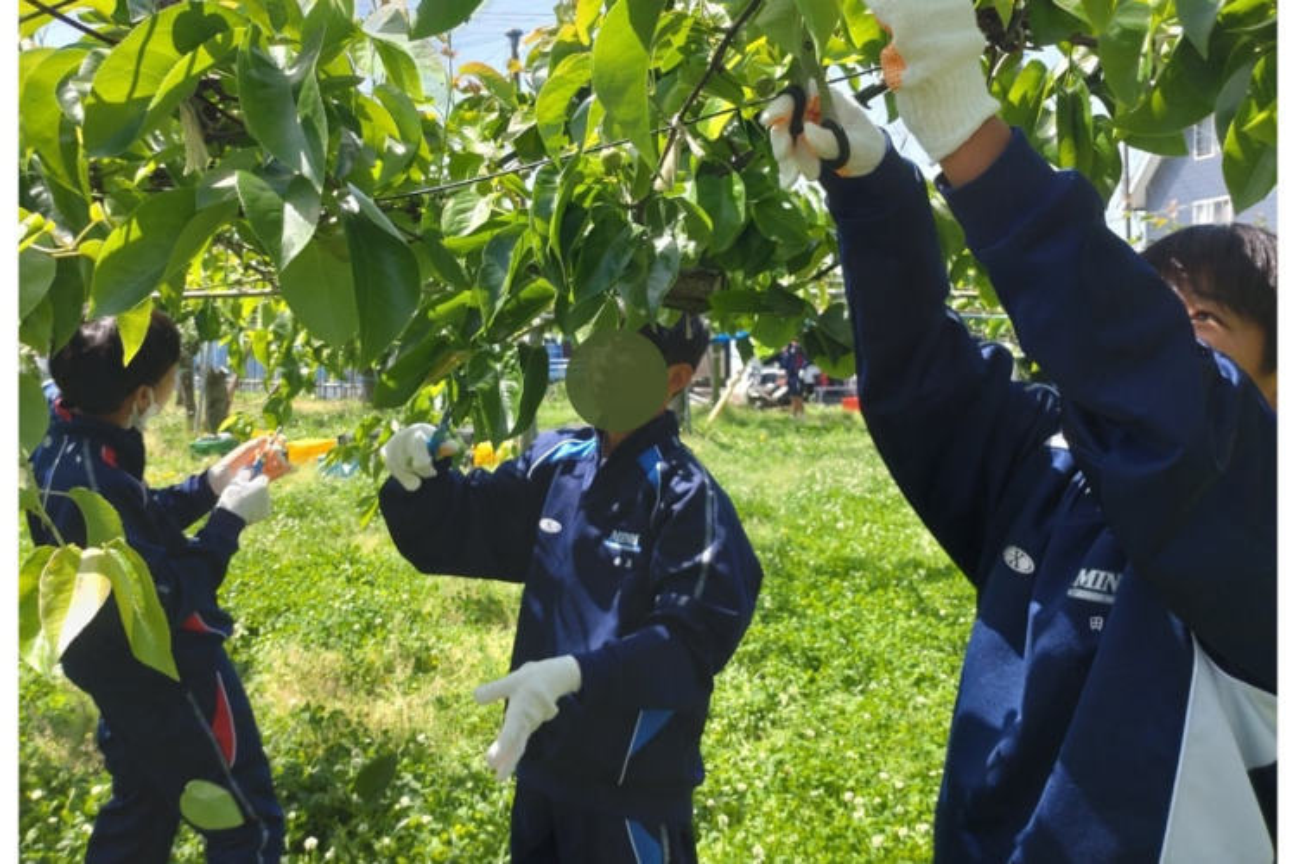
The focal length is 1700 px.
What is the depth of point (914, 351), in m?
2.010
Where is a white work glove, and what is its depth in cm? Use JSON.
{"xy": [526, 705], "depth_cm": 242.5}
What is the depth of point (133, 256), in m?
1.539
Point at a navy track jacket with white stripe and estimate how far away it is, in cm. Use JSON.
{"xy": [602, 598], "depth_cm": 276.4}
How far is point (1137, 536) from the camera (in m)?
1.704
